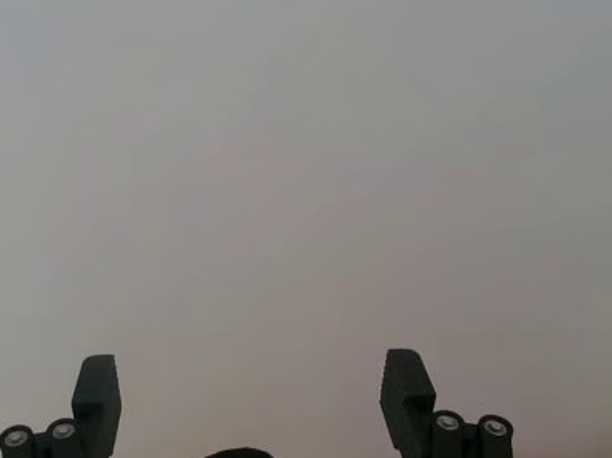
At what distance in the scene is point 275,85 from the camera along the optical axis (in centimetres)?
37.5

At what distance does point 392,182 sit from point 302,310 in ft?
0.323

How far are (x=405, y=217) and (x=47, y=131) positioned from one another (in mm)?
225

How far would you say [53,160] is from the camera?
34.4 centimetres

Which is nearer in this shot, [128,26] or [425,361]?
[128,26]

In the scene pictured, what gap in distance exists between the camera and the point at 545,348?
0.472 meters

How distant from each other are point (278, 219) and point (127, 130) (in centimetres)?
10.5

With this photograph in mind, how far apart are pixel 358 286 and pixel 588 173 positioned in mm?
177

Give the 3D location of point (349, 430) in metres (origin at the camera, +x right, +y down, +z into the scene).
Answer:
(0.030, 0.139, 0.430)

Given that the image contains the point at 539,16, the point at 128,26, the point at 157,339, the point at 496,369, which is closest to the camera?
the point at 128,26

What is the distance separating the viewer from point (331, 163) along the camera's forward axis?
15.55 inches

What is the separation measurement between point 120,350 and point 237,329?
7.4 centimetres

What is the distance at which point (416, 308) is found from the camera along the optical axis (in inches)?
17.02

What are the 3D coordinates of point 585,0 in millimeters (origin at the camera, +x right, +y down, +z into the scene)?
(172, -140, 426)

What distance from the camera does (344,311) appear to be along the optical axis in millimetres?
416

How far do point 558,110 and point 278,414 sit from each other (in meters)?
0.269

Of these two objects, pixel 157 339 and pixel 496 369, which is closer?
pixel 157 339

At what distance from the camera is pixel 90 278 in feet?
1.185

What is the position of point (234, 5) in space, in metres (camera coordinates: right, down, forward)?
(-0.041, -0.123, 0.360)

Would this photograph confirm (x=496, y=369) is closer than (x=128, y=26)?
No

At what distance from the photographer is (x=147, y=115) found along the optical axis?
1.167 ft

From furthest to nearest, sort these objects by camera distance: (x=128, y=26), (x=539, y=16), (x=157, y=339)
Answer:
(x=539, y=16) → (x=157, y=339) → (x=128, y=26)

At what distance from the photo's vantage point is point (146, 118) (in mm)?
356
